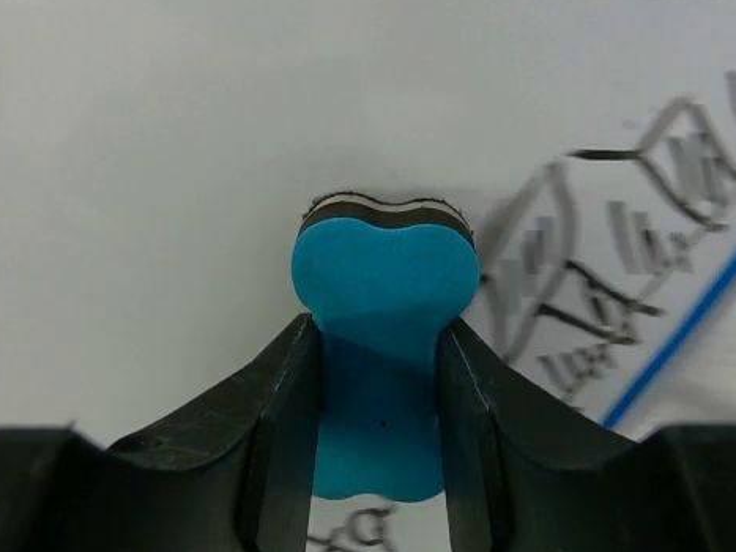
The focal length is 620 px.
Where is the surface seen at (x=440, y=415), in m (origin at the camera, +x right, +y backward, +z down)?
(0.015, -0.128, 0.028)

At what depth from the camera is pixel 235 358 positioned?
176mm

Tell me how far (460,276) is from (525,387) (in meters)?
0.037

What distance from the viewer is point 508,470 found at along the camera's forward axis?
0.207 ft

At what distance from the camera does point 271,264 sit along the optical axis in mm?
168

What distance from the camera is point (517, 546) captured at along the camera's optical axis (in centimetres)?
6.2

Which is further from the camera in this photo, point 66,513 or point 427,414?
point 427,414

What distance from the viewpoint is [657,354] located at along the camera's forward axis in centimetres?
17.8

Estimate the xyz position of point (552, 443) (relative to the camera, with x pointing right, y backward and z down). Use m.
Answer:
(0.021, -0.073, 0.019)

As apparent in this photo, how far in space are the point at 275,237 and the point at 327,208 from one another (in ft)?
0.129

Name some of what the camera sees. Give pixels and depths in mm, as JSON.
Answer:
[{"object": "small blue eraser block", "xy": [380, 298], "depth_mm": 129}]

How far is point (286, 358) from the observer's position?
0.111 meters

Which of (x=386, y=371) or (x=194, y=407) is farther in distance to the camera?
(x=386, y=371)

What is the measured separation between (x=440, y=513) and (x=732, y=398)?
0.294 ft

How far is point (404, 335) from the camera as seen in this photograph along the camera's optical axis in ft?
0.436

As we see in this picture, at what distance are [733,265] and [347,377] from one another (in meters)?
0.115

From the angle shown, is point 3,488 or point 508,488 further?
point 508,488

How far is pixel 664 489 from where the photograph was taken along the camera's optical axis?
0.114 feet
